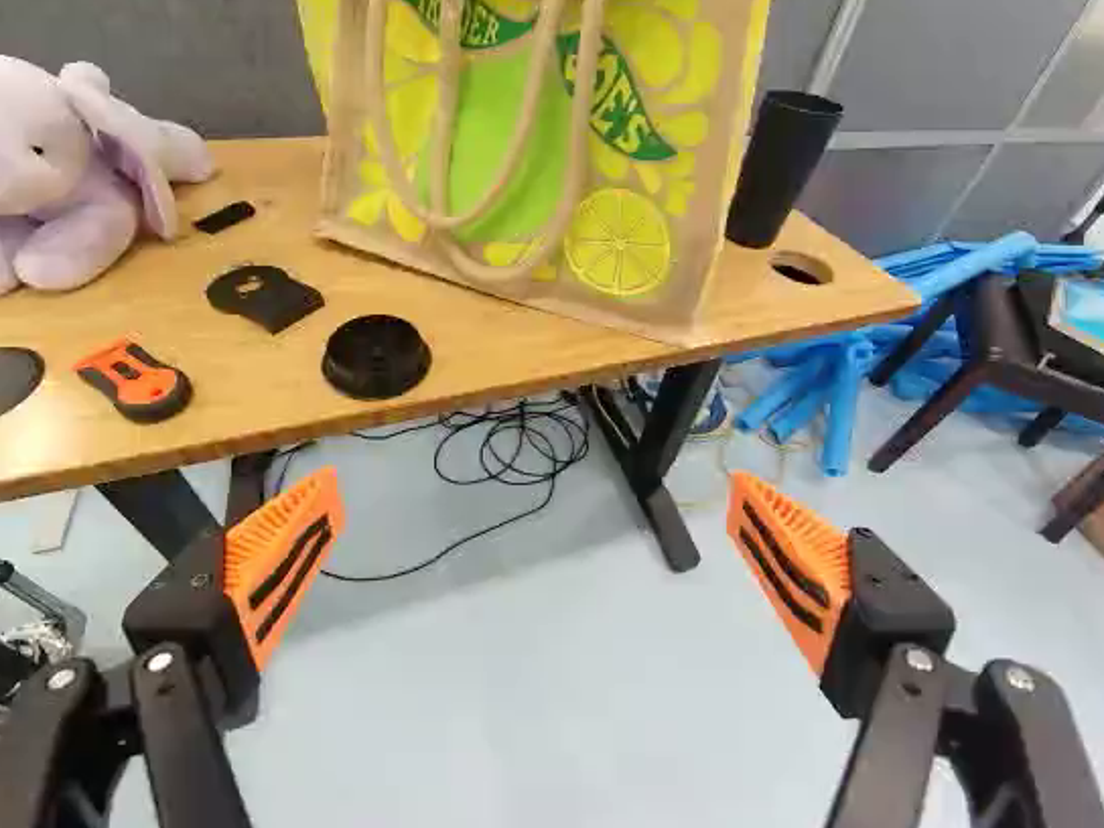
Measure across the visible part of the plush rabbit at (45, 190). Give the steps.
True size ≈ 19.1 cm
Edge pixels: (38, 66), (52, 291)
Size in pixels = √((52 - 38)² + (291 - 66)²) = 225 px
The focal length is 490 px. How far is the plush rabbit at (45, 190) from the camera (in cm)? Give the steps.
Depth = focal length × true size / size in pixels = 490 × 19.1 / 225 = 41.6 cm
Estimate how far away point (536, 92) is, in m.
0.413
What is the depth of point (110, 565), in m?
0.957
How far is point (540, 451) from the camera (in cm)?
125.2
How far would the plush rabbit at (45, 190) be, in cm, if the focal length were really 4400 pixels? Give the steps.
Depth = focal length × true size / size in pixels = 4400 × 19.1 / 225 = 373.5 cm
